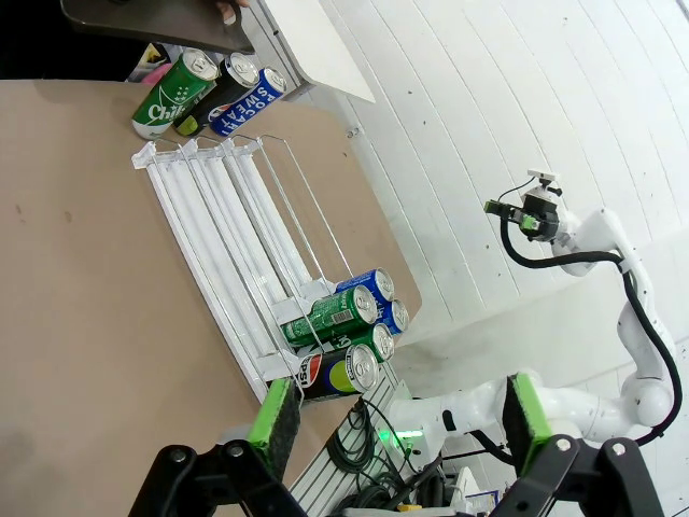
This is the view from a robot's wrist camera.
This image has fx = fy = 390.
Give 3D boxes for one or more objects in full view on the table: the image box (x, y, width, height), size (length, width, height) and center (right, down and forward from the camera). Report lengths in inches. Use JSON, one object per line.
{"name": "white can rack", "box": [132, 135, 220, 266], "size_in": [14.0, 10.7, 1.9], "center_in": [-4.8, -1.2, 21.7]}

